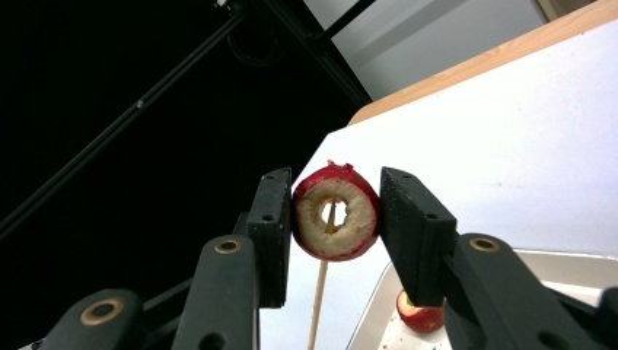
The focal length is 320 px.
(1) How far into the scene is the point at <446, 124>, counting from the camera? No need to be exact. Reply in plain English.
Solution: It's about 0.3 metres away.
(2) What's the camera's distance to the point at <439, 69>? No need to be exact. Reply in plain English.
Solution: Around 1.5 metres.
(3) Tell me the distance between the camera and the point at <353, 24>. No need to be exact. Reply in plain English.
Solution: Somewhere near 1.6 metres.
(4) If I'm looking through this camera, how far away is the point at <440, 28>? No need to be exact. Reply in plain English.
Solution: I'd estimate 1.4 metres.
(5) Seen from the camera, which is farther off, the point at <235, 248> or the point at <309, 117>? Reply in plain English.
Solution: The point at <309, 117> lies farther out.
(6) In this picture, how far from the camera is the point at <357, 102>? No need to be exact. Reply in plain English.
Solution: Roughly 1.5 metres from the viewpoint.
